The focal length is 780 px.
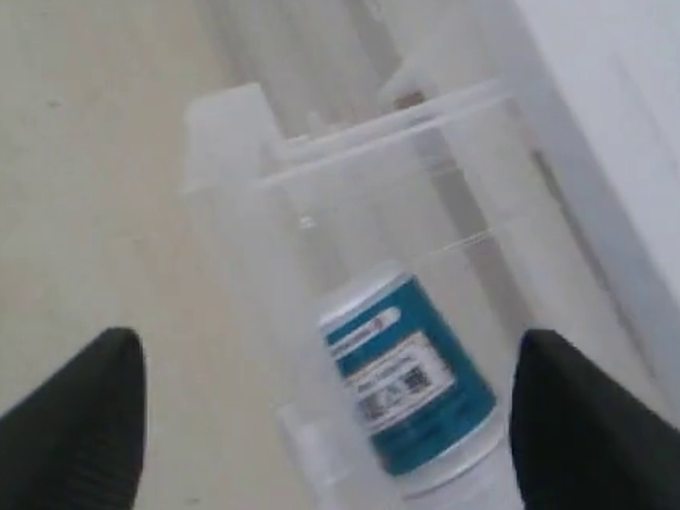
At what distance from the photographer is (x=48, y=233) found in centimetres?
36.8

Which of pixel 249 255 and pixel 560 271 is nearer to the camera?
pixel 560 271

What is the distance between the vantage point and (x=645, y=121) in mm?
181

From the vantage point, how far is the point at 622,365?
0.240 m

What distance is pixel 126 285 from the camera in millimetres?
372

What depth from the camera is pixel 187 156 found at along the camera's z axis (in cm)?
39.6

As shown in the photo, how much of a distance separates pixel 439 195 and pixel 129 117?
0.605 feet

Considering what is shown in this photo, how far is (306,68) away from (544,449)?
0.851ft

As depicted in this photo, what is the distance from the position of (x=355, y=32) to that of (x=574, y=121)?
12.6 centimetres

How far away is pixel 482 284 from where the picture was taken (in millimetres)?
281

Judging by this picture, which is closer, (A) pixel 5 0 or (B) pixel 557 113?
(B) pixel 557 113

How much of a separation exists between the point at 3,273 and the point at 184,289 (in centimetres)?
8.0

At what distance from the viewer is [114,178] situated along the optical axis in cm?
38.3

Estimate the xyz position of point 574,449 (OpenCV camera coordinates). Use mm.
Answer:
(28, 23, 98)

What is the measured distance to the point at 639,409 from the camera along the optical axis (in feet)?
0.313

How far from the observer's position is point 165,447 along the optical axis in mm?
361

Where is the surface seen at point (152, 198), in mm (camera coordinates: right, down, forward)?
(-92, -28, 386)

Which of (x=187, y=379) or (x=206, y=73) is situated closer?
(x=187, y=379)

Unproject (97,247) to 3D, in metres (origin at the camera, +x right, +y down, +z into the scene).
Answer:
(-0.115, -0.004, 0.372)

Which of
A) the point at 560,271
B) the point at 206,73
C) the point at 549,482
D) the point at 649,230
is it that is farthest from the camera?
the point at 206,73

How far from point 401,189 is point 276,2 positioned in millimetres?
110

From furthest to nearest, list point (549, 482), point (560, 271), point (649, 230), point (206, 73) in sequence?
1. point (206, 73)
2. point (560, 271)
3. point (649, 230)
4. point (549, 482)

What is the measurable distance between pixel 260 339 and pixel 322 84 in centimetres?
13.0
